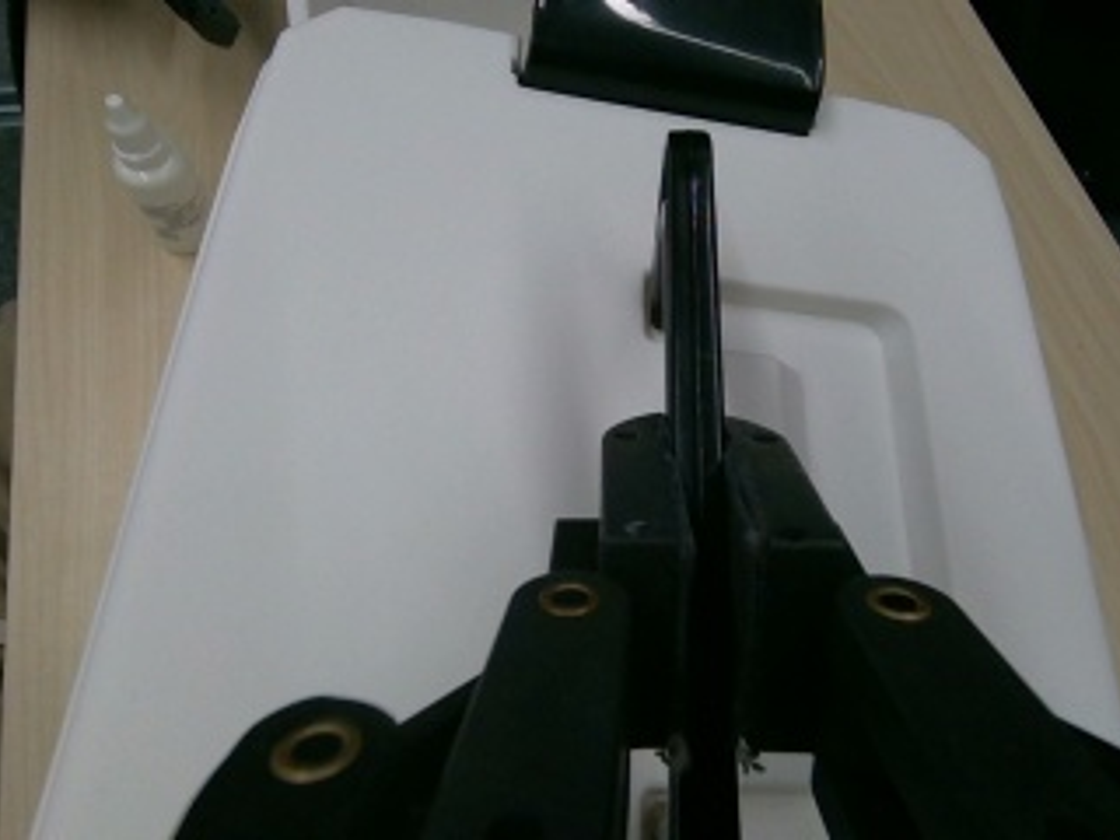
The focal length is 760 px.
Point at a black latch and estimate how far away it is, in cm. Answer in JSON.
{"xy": [673, 54], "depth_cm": 17.2}
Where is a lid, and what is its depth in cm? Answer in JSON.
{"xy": [397, 435], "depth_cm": 13.1}
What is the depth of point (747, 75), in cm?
17.3
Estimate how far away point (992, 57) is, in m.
0.51
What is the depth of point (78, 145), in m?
0.40
